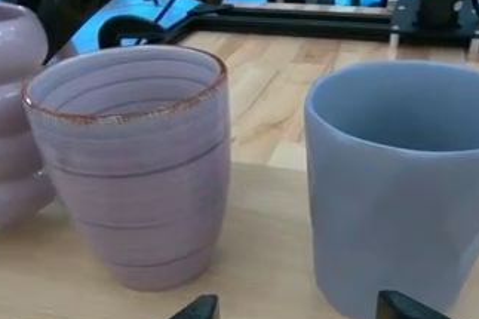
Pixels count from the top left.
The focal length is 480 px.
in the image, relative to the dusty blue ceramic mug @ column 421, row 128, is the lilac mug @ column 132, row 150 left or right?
Left.
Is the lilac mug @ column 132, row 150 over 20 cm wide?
No.
